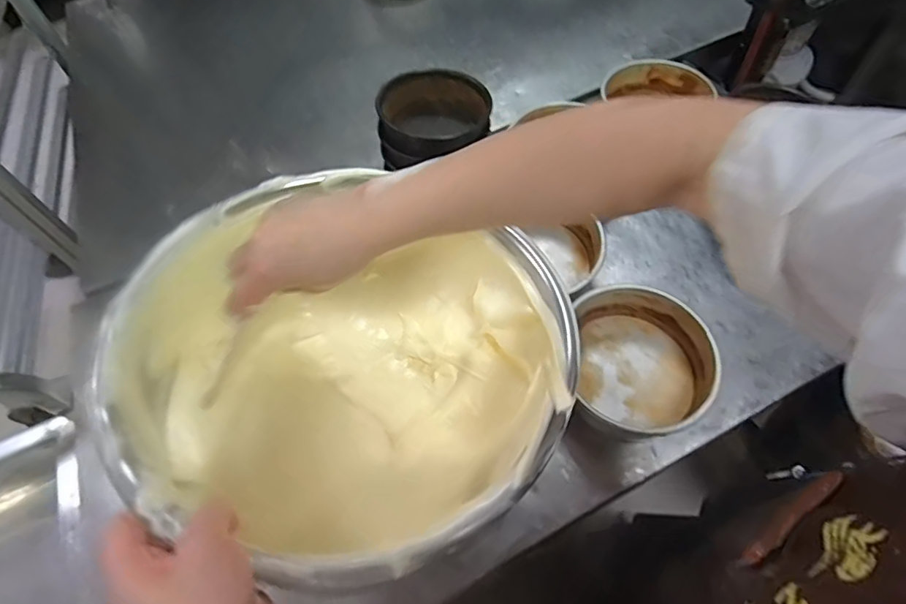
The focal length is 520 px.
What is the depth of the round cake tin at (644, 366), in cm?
65.8
